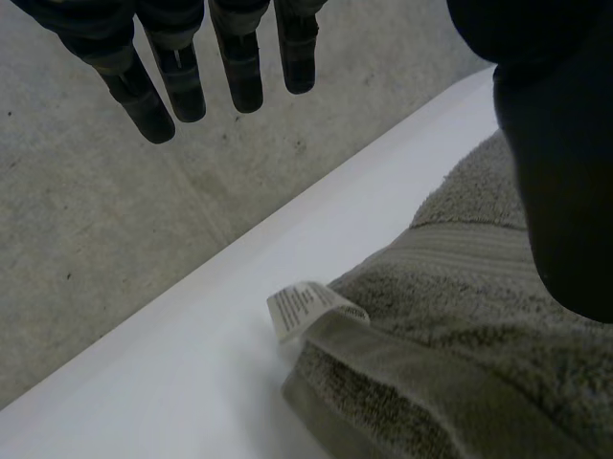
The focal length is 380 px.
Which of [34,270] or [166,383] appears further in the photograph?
[34,270]

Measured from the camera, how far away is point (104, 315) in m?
0.550

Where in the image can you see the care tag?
(311, 306)

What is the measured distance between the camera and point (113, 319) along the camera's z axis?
555 millimetres

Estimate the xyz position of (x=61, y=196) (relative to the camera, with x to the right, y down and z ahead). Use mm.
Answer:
(-343, -51, 521)

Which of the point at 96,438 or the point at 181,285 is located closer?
the point at 96,438

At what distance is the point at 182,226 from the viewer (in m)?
0.596

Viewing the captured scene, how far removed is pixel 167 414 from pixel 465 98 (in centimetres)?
64.2

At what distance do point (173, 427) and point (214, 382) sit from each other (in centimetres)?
3.9

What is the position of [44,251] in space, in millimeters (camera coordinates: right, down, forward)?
(-363, 25, 514)

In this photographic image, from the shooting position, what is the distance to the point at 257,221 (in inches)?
25.61

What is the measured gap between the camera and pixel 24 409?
450 millimetres

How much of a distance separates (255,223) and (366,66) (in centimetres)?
38.7

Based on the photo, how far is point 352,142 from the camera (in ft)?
2.411

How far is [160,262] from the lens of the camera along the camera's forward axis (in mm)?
583

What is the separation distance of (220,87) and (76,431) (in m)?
0.507

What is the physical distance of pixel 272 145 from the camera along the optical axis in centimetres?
65.9
